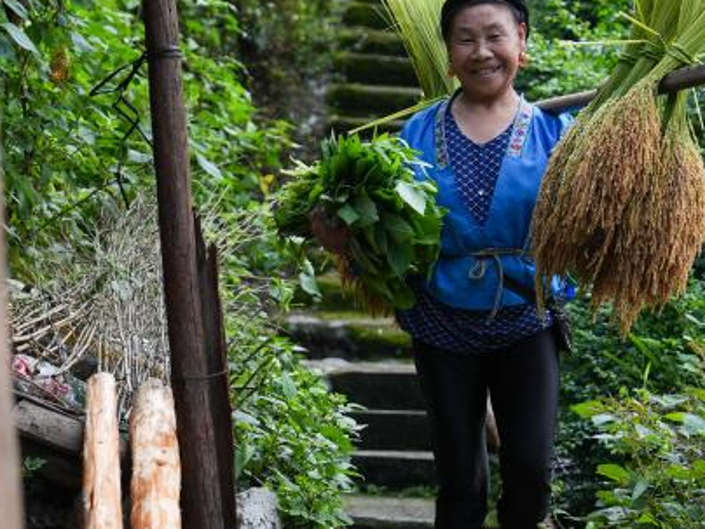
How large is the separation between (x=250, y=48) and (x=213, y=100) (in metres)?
3.12

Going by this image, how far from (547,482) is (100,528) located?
1.47m

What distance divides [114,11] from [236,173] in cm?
108

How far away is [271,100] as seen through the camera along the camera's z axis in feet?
29.7

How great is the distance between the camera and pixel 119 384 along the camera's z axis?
4529 millimetres

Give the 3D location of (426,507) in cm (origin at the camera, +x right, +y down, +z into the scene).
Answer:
(29, 95, 647)

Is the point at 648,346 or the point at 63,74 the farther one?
the point at 648,346

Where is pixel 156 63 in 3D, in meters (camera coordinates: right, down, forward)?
(-0.48, -0.49, 3.99)

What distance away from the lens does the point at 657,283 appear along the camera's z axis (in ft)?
13.4

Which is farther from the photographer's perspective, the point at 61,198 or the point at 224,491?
the point at 61,198

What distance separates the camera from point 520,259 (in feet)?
14.2

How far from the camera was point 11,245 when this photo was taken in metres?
4.61

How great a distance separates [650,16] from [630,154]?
1.56 feet

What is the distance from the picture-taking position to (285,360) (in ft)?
17.3

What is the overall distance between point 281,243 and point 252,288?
30.3 inches

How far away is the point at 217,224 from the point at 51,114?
88cm

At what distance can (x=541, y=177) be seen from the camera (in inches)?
170

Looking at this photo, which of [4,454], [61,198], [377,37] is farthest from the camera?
[377,37]

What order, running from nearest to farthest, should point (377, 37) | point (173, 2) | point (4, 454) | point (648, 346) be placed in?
1. point (4, 454)
2. point (173, 2)
3. point (648, 346)
4. point (377, 37)

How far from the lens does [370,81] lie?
935 centimetres

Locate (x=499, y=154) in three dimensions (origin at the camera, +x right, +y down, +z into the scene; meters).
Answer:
(0.39, -0.29, 4.39)

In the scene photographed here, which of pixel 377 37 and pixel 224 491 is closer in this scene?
pixel 224 491

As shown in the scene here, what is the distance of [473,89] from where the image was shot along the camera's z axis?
441cm
